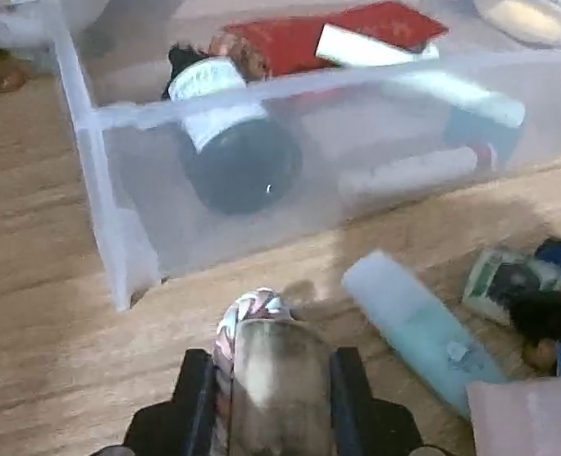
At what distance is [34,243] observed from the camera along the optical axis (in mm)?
180

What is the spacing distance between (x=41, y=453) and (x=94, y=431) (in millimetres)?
18

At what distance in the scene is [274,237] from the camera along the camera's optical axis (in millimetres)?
187

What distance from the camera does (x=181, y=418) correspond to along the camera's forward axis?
90 millimetres

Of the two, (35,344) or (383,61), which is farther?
(383,61)

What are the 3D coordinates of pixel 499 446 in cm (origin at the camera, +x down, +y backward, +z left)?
(6.4, -12.8, -6.5)

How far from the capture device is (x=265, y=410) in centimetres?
11.0

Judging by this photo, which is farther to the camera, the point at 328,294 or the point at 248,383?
the point at 328,294

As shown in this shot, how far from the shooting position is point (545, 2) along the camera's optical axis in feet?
0.778

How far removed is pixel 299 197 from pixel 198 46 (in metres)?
0.153

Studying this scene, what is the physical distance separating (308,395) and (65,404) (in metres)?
0.079

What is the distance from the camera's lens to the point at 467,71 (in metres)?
0.160

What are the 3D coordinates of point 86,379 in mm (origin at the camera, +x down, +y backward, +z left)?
(48, -146, 61)

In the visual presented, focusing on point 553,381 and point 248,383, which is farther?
point 553,381

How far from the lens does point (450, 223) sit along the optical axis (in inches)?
8.31

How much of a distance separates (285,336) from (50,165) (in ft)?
0.486

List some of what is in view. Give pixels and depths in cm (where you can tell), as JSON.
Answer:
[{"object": "small worn block", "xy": [281, 405], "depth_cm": 11.0}, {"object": "braided pink-and-white cord", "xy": [251, 307]}]

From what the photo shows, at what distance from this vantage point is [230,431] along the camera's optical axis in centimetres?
10.9
